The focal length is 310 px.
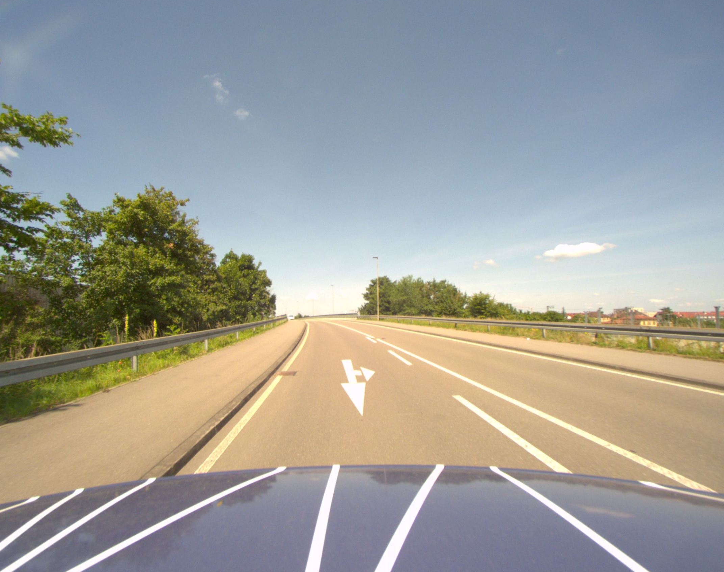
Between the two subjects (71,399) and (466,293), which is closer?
(71,399)

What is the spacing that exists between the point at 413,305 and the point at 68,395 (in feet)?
116

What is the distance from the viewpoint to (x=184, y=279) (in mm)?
12848

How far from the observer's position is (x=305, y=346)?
547 inches

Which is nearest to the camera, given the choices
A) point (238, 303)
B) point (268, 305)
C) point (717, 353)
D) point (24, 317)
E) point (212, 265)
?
point (24, 317)

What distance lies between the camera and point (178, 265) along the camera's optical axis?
12991mm

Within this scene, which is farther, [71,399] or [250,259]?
[250,259]

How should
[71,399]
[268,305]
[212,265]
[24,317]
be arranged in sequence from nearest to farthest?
1. [71,399]
2. [24,317]
3. [212,265]
4. [268,305]

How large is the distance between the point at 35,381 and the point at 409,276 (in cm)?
3759

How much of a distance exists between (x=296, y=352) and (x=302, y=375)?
4.47 meters

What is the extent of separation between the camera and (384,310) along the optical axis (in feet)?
152

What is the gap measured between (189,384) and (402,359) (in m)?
6.32

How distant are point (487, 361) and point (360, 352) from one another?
454 cm

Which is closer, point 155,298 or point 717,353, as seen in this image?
point 717,353

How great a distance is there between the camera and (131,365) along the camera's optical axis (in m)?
7.03

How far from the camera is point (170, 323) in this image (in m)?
11.6

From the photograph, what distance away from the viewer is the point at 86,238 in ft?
32.6

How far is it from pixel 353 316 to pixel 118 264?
47.1 meters

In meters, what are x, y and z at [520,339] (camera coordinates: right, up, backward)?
(7.14, -2.47, -14.47)

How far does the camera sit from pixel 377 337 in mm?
18483

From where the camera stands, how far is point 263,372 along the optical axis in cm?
760

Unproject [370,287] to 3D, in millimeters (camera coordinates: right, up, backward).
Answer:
(1381, -470, -54847)

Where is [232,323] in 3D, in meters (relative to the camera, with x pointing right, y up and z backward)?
(-10.26, -2.94, -23.23)
